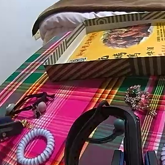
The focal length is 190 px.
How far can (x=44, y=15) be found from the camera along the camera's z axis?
948 mm

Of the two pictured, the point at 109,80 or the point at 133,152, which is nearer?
the point at 133,152

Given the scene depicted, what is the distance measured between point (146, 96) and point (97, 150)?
3.82 inches

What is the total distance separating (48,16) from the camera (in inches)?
36.56

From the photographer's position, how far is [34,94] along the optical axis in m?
0.327

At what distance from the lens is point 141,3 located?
776 millimetres

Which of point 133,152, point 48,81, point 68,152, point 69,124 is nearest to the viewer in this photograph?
point 133,152

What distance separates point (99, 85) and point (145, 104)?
0.279 ft

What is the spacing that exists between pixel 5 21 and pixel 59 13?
29.40 inches

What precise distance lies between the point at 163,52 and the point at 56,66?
0.185m

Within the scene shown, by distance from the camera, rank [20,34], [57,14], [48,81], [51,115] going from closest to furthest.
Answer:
[51,115], [48,81], [57,14], [20,34]

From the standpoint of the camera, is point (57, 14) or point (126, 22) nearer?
point (126, 22)

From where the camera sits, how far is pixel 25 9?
1.530m

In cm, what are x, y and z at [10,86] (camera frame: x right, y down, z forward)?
(-15.6, 0.3, 38.6)

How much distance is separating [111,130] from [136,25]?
33.1 centimetres

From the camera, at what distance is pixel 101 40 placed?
419mm

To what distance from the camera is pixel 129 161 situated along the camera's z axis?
4.17 inches

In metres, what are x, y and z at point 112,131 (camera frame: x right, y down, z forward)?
(0.033, 0.055, 0.207)

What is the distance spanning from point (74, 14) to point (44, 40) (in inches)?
8.66

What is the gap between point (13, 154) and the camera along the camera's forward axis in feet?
0.742

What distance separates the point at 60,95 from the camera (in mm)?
298

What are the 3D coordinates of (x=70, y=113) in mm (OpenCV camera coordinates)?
(-16, 41, 256)

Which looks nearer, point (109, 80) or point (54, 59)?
point (109, 80)
